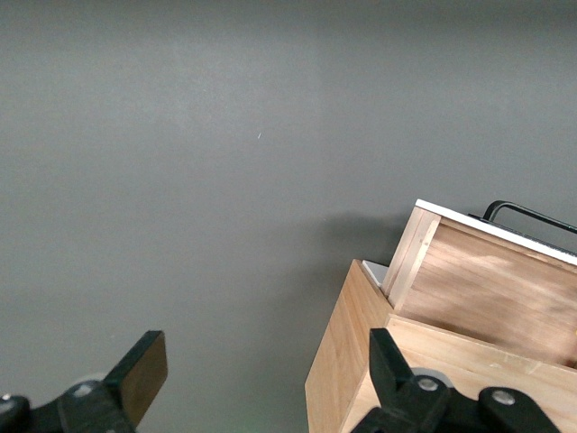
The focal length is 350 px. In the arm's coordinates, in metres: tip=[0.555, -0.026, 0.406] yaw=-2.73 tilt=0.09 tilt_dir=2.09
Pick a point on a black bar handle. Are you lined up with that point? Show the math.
Black bar handle: pixel (496, 207)
Going straight down, the gripper lands at: (282, 212)
Error right in the picture ≈ 0.261 m
Error up in the picture ≈ 0.025 m
Picture right, in the arm's axes = (cos(yaw), sin(yaw)) = (cos(-2.73), sin(-2.73)) = (-0.916, -0.400)
Picture up, in the arm's axes = (-sin(yaw), cos(yaw)) = (0.400, -0.916)
Move = error right * picture right + error up * picture up = 0.261 * (-0.916, -0.400) + 0.025 * (0.400, -0.916) = (-0.229, -0.127) m
Target = tip + move = (0.555, -0.026) + (-0.229, -0.127) = (0.326, -0.153) m
Length of the move = sqrt((-0.229)^2 + (-0.127)^2) = 0.262 m
Lined up (within 0.02 m)? 0.262 >= 0.02, so no
